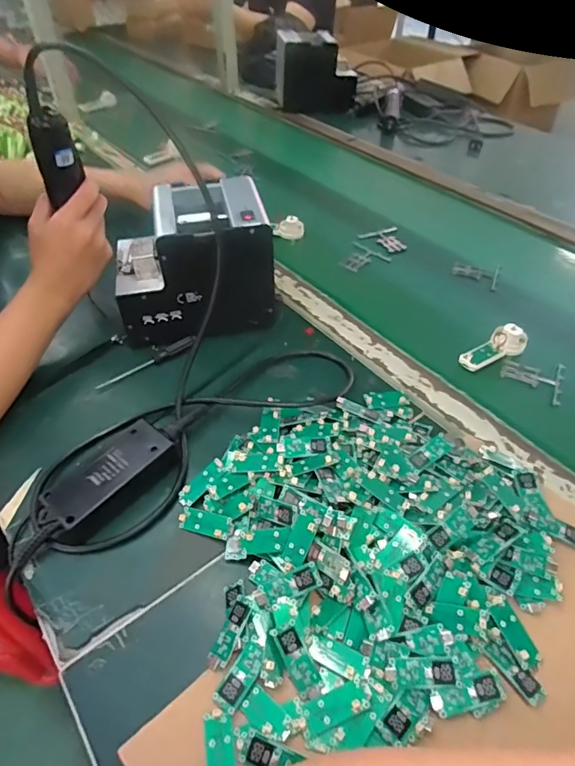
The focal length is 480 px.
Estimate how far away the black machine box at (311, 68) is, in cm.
112.0
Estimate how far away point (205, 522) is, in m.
0.421
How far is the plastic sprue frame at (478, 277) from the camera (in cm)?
71.3
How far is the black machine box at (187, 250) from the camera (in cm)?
57.8
